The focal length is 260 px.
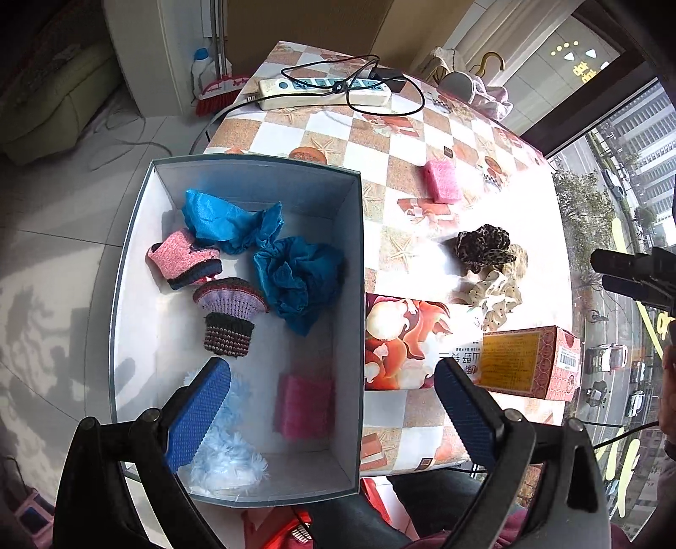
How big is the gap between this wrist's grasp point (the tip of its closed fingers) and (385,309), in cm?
12.2

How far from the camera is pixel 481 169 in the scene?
0.407m

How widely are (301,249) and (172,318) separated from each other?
162mm

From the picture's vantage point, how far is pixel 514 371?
0.742 feet

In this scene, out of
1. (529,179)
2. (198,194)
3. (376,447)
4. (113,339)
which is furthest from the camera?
(529,179)

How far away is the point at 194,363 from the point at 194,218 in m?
0.150

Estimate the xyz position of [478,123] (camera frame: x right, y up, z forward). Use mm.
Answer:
(339, 381, 441)

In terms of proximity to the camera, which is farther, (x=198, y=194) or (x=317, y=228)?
(x=317, y=228)

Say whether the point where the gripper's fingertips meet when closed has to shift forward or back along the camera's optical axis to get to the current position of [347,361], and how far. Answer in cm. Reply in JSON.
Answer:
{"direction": "forward", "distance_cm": 9.4}

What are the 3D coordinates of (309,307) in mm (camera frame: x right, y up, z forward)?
(-22, -19, 254)

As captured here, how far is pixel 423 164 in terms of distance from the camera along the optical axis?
370 millimetres

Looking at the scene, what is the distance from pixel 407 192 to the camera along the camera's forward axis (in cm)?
35.1

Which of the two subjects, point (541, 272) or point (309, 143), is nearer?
point (309, 143)

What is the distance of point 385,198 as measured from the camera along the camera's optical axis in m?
0.339

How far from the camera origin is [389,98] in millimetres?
391

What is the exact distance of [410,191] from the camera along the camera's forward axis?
1.155 ft

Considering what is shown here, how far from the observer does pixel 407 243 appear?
13.11 inches

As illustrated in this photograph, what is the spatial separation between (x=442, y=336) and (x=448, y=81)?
71.6cm

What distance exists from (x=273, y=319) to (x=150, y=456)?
0.739 feet

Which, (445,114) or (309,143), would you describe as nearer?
(309,143)

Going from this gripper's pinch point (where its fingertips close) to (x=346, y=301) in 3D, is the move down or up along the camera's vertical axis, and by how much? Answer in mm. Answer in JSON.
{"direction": "up", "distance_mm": 23}

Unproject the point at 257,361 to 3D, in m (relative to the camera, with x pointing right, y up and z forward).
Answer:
(-0.078, -0.077, 0.259)

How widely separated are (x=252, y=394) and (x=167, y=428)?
20.3cm

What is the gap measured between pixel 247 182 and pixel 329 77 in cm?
33.3

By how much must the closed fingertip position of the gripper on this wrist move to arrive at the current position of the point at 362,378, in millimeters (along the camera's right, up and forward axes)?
(23, -33, 55)

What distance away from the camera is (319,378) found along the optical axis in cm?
27.0

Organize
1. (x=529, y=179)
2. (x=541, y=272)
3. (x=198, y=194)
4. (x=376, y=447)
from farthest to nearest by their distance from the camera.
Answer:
(x=529, y=179), (x=541, y=272), (x=376, y=447), (x=198, y=194)
